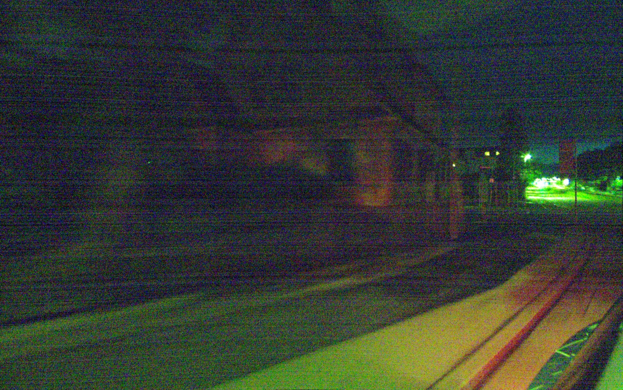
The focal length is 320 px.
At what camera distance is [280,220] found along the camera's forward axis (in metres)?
9.49

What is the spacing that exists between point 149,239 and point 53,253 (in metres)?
1.45

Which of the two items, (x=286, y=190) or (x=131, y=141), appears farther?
(x=286, y=190)

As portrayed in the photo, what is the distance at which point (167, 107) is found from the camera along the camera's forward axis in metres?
6.49

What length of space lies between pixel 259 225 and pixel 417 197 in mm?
9765

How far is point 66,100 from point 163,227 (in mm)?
3297

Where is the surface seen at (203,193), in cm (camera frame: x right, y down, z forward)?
(-387, 9, 1203)

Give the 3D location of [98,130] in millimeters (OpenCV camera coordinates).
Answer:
(-3464, -969, 5348)

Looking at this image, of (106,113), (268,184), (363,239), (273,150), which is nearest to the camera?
(106,113)

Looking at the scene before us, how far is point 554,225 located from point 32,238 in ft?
60.0

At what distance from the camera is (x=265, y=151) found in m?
15.4

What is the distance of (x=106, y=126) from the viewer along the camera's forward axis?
542 centimetres

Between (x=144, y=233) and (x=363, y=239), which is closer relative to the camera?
(x=144, y=233)

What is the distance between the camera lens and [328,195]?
11703 millimetres

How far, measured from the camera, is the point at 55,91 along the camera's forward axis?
20.9ft

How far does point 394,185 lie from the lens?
1223cm

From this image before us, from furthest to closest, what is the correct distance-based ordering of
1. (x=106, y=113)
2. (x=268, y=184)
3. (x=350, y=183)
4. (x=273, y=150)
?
1. (x=273, y=150)
2. (x=350, y=183)
3. (x=268, y=184)
4. (x=106, y=113)

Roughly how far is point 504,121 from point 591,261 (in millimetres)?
81111

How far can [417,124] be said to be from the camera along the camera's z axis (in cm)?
1336

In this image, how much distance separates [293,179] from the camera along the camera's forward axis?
1159cm

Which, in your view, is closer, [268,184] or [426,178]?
[268,184]

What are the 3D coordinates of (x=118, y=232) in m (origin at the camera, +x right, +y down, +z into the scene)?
(-3.36, 0.71, 5.74)

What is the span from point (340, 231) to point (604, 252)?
23.5ft
